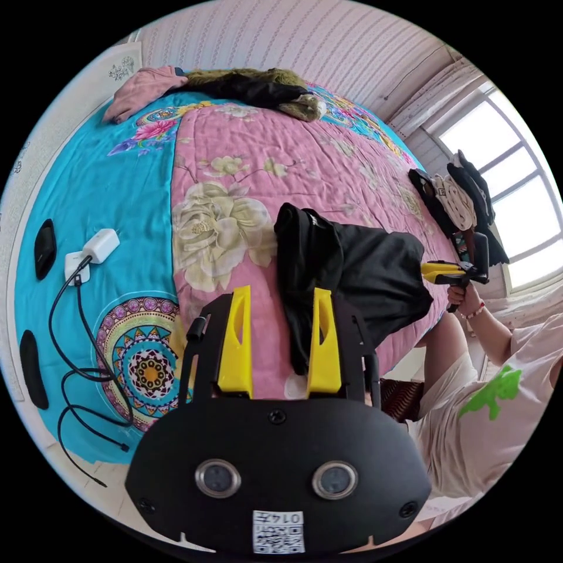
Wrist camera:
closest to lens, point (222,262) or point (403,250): point (222,262)
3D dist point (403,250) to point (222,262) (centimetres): 33.2
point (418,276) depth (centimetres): 28.9
